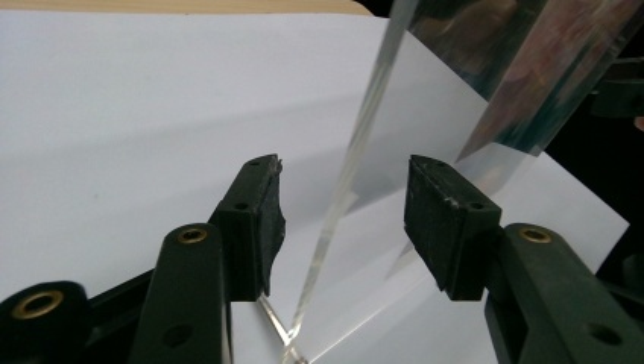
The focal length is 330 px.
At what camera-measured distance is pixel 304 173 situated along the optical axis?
30.4cm

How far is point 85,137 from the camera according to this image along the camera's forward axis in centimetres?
24.9

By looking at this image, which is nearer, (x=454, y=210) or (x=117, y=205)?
(x=454, y=210)

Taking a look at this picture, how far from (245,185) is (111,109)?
9.80 inches

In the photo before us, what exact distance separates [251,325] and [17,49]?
11.82 inches

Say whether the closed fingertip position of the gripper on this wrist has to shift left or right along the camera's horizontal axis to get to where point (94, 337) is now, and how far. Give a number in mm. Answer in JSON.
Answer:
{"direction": "left", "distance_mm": 51}

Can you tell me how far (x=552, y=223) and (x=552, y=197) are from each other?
0.05m

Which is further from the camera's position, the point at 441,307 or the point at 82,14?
the point at 82,14

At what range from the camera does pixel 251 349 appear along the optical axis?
0.20 metres

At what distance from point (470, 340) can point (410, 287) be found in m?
0.06

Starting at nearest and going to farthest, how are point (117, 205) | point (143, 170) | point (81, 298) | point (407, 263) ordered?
point (81, 298) < point (117, 205) < point (143, 170) < point (407, 263)

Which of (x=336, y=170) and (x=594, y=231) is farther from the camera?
(x=594, y=231)

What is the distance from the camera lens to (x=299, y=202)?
0.926 feet

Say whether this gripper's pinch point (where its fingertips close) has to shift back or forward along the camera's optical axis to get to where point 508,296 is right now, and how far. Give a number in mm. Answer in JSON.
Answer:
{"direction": "back", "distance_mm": 43}

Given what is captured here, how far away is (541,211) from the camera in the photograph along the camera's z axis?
0.40 meters

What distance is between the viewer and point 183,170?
0.861 ft

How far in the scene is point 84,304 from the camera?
6.0 cm

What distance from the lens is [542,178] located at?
0.45 metres

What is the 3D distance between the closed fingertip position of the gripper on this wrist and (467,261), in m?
0.04

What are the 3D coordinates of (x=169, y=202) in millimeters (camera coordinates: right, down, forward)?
(-112, 15, 242)

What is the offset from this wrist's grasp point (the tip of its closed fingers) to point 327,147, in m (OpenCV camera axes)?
(-0.004, -0.043, 0.223)

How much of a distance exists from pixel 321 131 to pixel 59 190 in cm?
22.6

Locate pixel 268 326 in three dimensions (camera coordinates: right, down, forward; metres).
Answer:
(-0.035, 0.094, 0.212)

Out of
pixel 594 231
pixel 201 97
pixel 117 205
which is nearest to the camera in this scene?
pixel 117 205

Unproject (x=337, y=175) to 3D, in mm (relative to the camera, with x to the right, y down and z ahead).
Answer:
(15, -7, 319)

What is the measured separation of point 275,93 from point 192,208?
171mm

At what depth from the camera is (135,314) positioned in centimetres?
6.6
